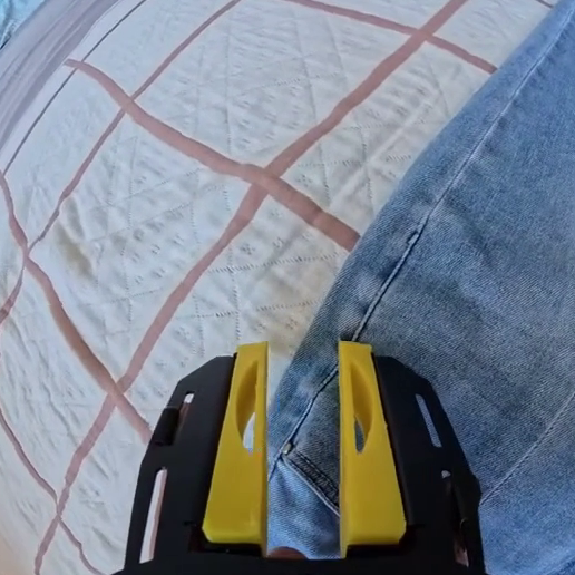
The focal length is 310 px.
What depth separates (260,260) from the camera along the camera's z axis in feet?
0.725

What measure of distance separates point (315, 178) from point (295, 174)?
0.016 m

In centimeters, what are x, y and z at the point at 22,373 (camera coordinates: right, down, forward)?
(-31.6, 8.5, 28.4)

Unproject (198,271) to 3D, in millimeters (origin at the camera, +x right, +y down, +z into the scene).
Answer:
(-66, -13, 233)

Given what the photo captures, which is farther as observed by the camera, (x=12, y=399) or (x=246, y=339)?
(x=12, y=399)

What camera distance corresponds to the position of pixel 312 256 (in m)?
0.211

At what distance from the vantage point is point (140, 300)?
24.4 cm

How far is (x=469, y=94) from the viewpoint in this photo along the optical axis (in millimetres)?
204

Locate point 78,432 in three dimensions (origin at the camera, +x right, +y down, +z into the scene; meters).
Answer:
(-0.210, 0.133, 0.246)

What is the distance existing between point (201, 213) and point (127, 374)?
146mm

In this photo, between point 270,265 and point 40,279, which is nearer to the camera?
point 270,265

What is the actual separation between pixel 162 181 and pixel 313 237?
14.8cm

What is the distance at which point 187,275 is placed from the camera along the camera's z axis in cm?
23.5

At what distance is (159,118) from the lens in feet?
0.913

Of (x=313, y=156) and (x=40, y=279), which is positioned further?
(x=40, y=279)

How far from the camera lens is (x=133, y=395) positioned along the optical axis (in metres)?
0.233

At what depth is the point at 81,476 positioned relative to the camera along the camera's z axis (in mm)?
238

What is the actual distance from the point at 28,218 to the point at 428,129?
0.444 meters

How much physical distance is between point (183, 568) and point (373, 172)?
230mm

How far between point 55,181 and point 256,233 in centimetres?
29.1

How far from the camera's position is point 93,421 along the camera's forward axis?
242 mm
